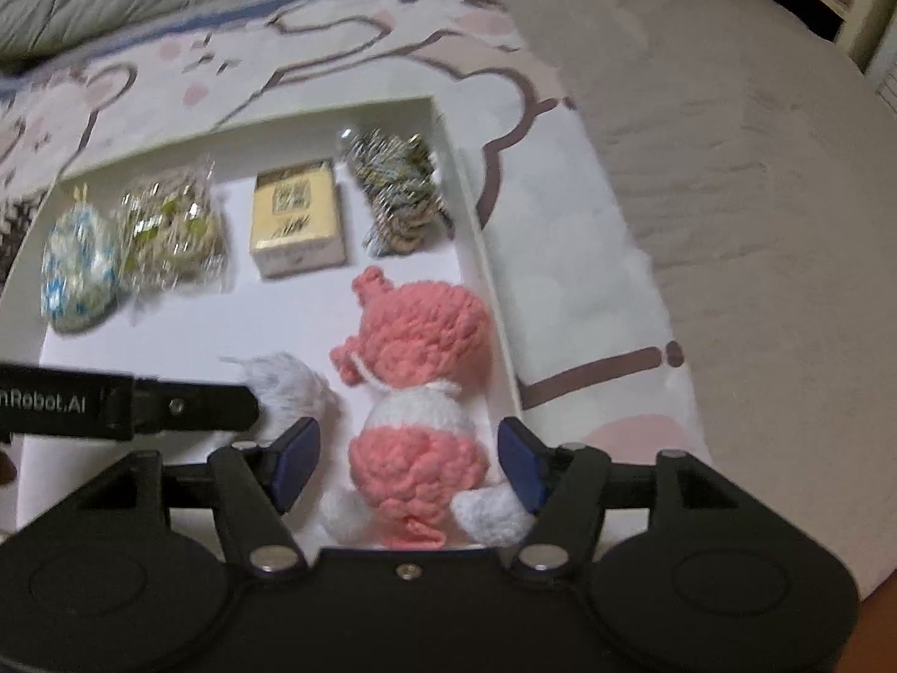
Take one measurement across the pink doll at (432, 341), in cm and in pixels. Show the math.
Physical span ≈ 6.0 cm
Edge pixels: (360, 325), (490, 354)
Apparent span = √((490 - 360)² + (354 - 325)²) = 133 px
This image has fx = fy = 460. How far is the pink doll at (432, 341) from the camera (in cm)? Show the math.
Depth = focal length · physical span / apparent span = 460 · 6.0 / 133 = 20.8 cm
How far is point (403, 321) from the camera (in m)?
0.198
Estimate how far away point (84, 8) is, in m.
0.500
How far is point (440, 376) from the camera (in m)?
0.193
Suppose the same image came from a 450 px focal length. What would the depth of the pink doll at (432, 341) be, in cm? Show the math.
Depth = focal length · physical span / apparent span = 450 · 6.0 / 133 = 20.3 cm
